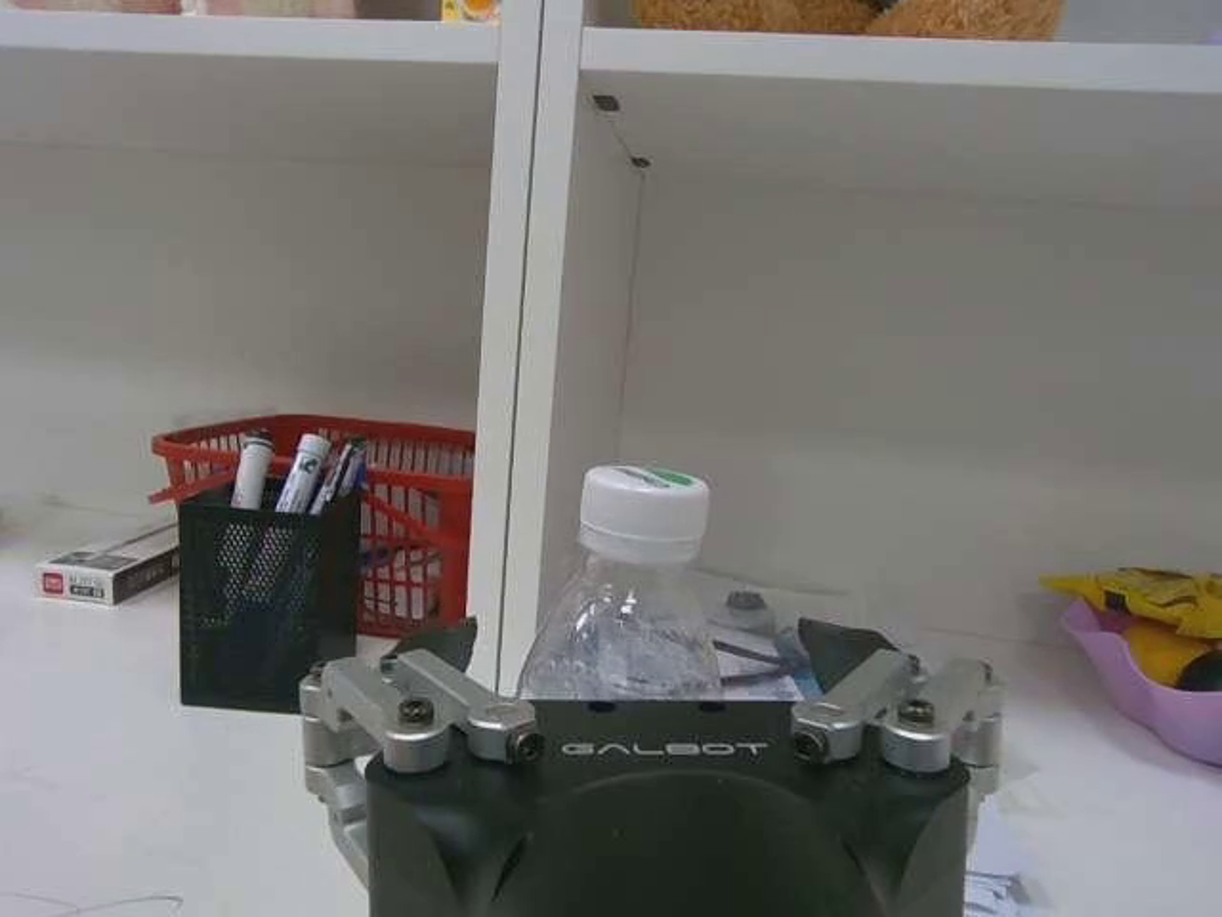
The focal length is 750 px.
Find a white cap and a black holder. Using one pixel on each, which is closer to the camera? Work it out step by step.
White cap: at (642, 514), depth ≈ 18.1 cm
Black holder: at (270, 581), depth ≈ 37.8 cm
Comparison: 18.1 < 37.8
Closer to the camera: white cap
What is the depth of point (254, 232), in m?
0.628
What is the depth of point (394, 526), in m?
0.461
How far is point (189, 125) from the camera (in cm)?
52.1
